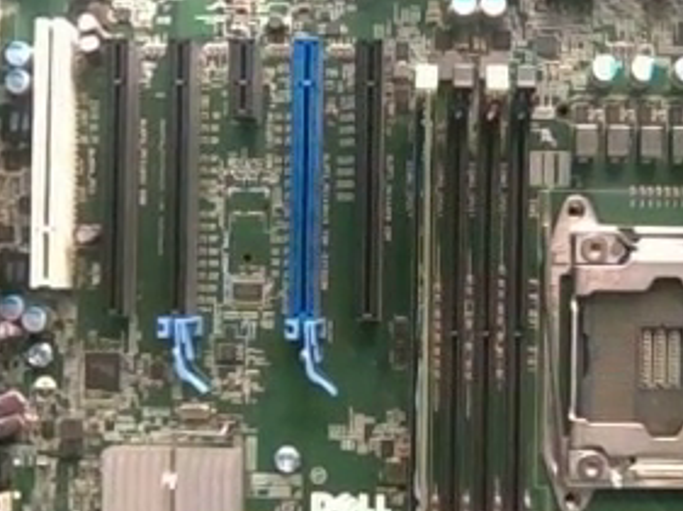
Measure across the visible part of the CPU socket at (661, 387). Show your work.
Physical span ≈ 8.4 cm
Endpoints: (658, 490), (666, 230)
Apparent span = √((666 − 658)² + (490 − 230)²) = 260 px
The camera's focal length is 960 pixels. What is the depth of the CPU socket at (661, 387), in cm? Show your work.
Distance from the camera = focal length × physical span / apparent span = 960 × 8.4 / 260 = 31.0 cm
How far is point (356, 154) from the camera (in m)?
0.310
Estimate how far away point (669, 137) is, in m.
0.310
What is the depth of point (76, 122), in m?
0.315
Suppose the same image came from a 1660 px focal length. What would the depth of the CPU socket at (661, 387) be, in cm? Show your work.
Distance from the camera = focal length × physical span / apparent span = 1660 × 8.4 / 260 = 53.6 cm
